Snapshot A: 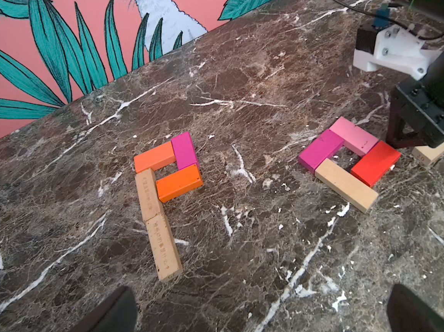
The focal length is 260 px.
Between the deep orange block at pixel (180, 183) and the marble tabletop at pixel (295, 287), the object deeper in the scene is the deep orange block.
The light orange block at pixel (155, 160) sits 40.2 cm from the camera.
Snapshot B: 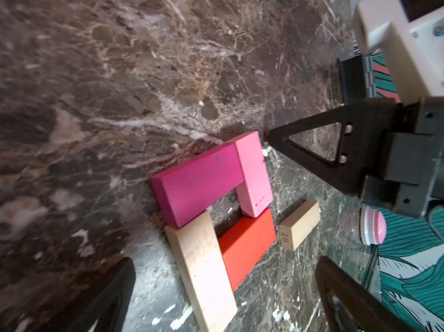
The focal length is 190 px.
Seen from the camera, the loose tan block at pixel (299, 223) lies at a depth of 20.3 cm.
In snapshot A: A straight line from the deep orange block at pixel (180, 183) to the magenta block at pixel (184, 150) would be 5.3 cm long.
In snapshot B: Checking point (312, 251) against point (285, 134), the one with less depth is point (285, 134).
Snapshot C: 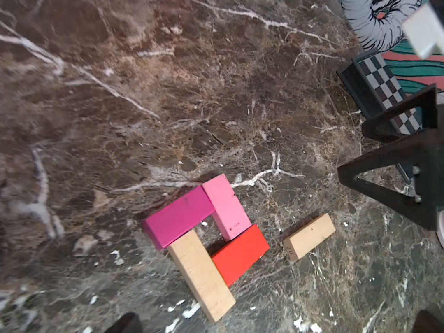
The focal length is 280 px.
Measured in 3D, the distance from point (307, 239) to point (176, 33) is 28.8 cm.
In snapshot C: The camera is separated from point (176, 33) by 36.7 cm.
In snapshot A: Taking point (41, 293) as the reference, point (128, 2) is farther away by 14.8 cm.
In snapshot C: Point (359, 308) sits 32.7 cm from the camera.
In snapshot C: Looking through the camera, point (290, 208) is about 34.1 cm away.
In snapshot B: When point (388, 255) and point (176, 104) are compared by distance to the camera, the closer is point (176, 104).
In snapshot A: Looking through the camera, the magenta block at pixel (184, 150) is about 39.6 cm away.
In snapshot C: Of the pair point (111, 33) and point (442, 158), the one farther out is point (111, 33).
